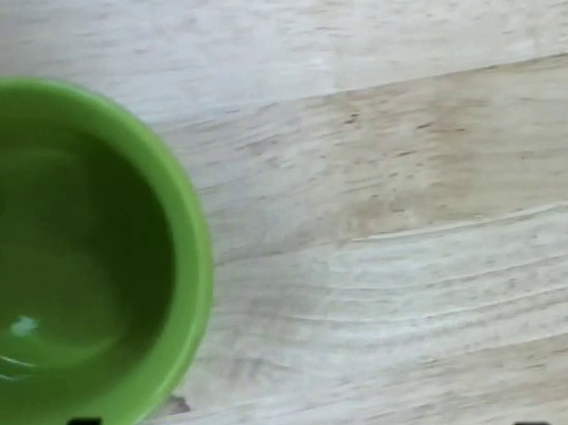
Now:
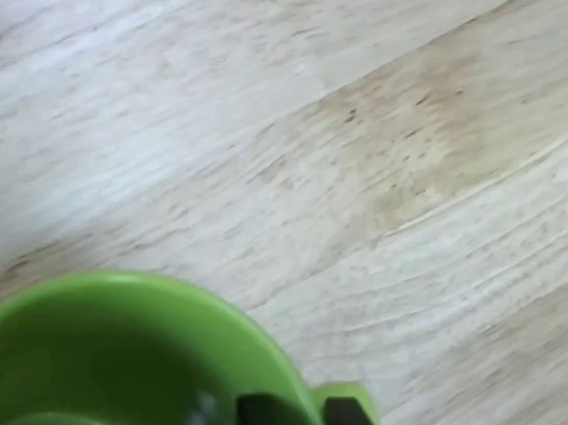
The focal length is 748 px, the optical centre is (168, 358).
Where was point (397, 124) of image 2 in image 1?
[393, 141]
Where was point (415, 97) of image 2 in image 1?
[418, 120]
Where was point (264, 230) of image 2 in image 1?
[240, 198]
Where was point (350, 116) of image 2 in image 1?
[350, 119]
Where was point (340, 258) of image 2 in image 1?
[305, 247]
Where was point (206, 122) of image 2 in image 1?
[214, 83]
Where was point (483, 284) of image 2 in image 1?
[437, 317]
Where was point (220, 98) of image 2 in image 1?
[234, 65]
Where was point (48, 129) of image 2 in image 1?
[69, 45]
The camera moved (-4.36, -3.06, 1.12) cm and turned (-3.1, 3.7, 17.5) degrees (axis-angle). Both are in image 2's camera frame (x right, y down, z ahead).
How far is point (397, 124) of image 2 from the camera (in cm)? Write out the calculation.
In image 1: (393, 141)
Lens distortion: small
With the camera's turn undone = (393, 141) rotated by (3.1, -3.7, -17.5) degrees = (264, 49)
Parallax in x = 264 - 397 = -133 px
Pixels from centre = 264 - 168 = 96 px
Depth = (focal length * move right - pixels from centre * move ahead) / parallax = (748 * (-4.36) - 96 * 1.12) / (-133) = (-3261.28 - 107.52) / (-133) = -3368.8 / (-133) = 25.3 cm
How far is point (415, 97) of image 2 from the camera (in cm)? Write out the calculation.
In image 1: (418, 120)
Lens distortion: small
With the camera's turn undone = (418, 120) rotated by (3.1, -3.7, -17.5) degrees = (282, 22)
Parallax in x = 282 - 415 = -133 px
Pixels from centre = 282 - 168 = 114 px
Depth = (focal length * move right - pixels from centre * move ahead) / parallax = (748 * (-4.36) - 114 * 1.12) / (-133) = (-3261.28 - 127.68) / (-133) = -3388.96 / (-133) = 25.5 cm
